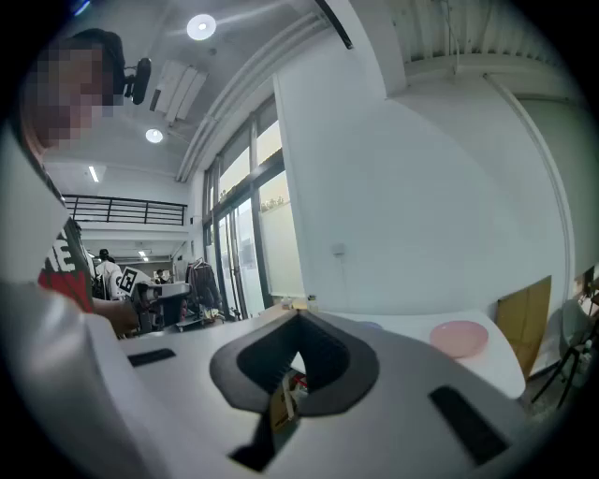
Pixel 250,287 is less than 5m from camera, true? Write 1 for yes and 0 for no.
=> 1
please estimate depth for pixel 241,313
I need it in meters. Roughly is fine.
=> 2.38m
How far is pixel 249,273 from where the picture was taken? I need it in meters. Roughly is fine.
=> 2.26m
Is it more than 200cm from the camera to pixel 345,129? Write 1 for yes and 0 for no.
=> 0
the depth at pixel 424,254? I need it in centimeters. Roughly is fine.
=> 71cm
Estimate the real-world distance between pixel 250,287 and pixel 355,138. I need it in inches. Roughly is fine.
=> 97in
